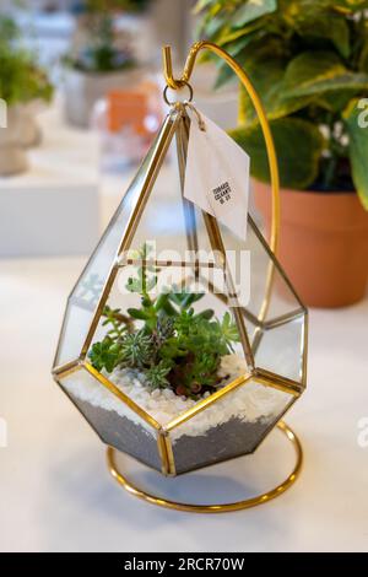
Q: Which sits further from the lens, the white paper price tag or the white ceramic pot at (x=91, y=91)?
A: The white ceramic pot
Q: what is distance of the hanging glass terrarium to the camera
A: Approximately 62.8 centimetres
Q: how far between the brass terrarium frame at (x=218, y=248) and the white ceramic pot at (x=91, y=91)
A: Approximately 68.1 centimetres
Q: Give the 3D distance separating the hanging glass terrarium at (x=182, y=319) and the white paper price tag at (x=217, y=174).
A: Approximately 7.8 centimetres
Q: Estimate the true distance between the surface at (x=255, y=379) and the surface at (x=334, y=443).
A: Approximately 10.6 centimetres
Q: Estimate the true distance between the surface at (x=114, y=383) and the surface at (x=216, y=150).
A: Approximately 13.0 centimetres
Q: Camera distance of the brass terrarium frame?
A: Approximately 60.2 centimetres
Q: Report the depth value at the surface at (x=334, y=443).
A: Approximately 68.9 centimetres
